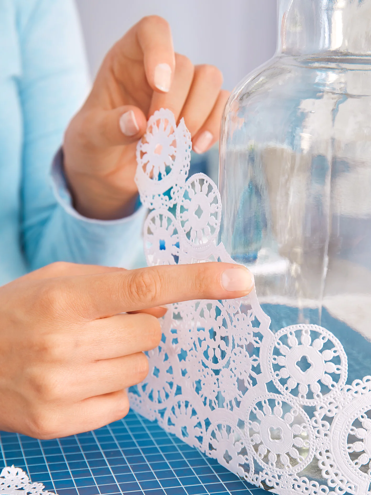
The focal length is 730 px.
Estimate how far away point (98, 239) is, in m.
0.45
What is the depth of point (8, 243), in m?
0.51
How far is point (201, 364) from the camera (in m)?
0.29
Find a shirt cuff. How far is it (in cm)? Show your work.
Location: (67, 197)
Endpoints: (50, 177), (125, 222)
Size in pixels = √((125 - 50)² + (222 - 177)²) = 87 px
True size ≈ 5.2 cm
Distance from the camera = focal length · true size / size in pixels = 730 · 5.2 / 87 = 43.6 cm
